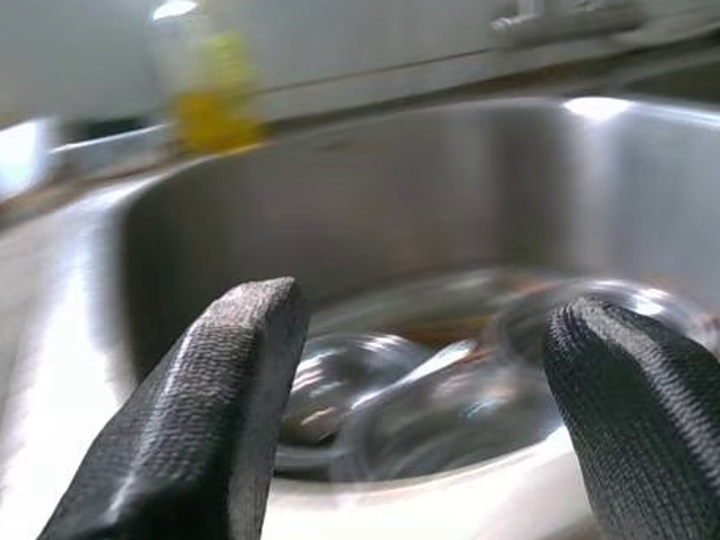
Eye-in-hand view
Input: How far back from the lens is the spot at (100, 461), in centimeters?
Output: 6.3
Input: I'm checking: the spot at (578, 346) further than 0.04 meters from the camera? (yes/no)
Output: yes
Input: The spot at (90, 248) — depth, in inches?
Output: 14.6
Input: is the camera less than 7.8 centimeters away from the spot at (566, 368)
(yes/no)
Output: no
